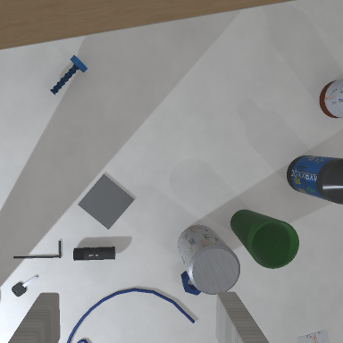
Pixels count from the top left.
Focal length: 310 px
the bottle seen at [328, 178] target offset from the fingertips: right by 0.267 m, up by 0.021 m and forward by 0.310 m
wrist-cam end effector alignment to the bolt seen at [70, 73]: left by 0.106 m and up by 0.179 m
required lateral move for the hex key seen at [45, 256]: left
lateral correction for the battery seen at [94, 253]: left by 0.072 m
